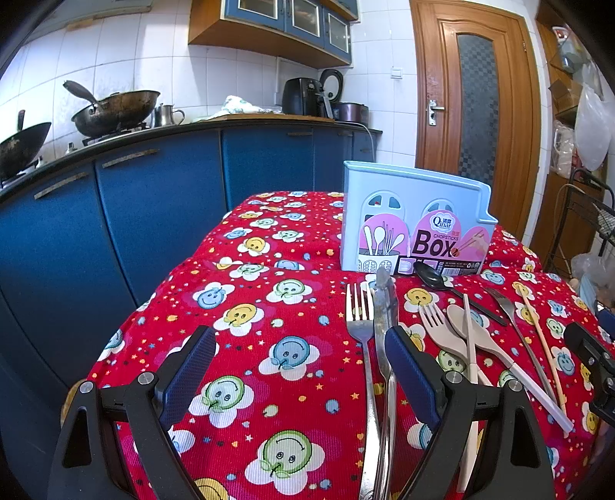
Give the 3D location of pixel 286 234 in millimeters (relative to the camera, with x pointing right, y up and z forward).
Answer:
(-21, 40, 327)

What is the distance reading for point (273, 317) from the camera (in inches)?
7.37

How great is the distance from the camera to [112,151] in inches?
14.87

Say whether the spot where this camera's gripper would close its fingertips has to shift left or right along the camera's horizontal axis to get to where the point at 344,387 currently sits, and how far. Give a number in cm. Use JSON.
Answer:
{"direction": "right", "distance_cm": 2.7}

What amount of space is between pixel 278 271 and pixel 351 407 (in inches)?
6.32

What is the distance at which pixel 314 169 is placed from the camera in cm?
101.5

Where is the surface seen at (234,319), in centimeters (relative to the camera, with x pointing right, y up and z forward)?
(-5.6, -4.6, 18.6)

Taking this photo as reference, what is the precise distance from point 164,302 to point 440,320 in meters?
0.25

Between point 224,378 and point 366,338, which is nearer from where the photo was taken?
point 224,378

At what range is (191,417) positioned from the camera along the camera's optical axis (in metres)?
0.11

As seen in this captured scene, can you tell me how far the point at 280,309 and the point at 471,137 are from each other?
1583 millimetres

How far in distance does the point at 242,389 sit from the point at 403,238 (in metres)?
0.19

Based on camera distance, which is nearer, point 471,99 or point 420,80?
point 471,99

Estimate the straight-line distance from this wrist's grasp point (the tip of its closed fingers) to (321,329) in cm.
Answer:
5.1

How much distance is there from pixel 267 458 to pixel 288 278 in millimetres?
169

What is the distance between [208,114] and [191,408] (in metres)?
1.29

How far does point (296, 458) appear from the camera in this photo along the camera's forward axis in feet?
0.31

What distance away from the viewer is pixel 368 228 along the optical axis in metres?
0.22

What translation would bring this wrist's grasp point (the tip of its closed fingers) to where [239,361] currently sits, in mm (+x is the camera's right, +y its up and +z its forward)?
(-44, -33, 21)

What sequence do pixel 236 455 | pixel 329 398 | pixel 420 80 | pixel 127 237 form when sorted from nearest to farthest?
pixel 236 455
pixel 329 398
pixel 127 237
pixel 420 80

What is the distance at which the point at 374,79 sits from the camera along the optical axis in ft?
4.06

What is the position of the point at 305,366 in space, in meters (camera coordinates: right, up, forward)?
(0.002, -0.069, 0.149)

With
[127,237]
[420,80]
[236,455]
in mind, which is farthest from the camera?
[420,80]

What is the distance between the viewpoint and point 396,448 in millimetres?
91

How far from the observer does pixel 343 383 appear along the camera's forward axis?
0.445ft

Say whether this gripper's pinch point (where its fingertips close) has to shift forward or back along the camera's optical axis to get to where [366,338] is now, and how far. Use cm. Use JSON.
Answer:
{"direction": "forward", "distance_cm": 3.6}

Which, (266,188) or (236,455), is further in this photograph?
(266,188)
